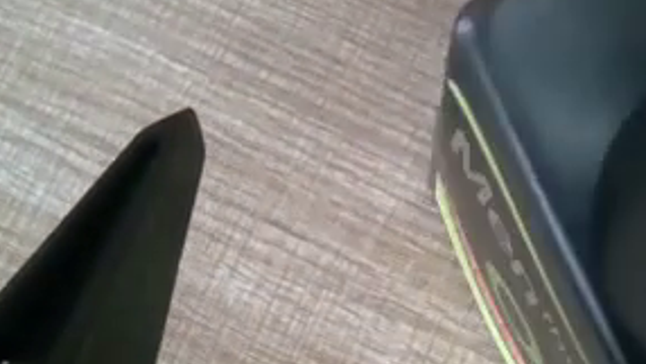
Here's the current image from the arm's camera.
- I'd like the distance from the camera to pixel x=136, y=78.
- 18.2 centimeters
- What distance is pixel x=389, y=218 from the camera at?
- 17.1 centimeters
- please estimate depth for pixel x=389, y=32
- 17.8 centimeters
- For this image, determine the depth of pixel x=177, y=30.
- 18.3 centimeters
- How far is pixel x=321, y=254 from me, looking through this camera?
- 17.1 centimeters
- Is pixel x=412, y=14 less than 30 centimeters away from where the picture was taken?
- yes
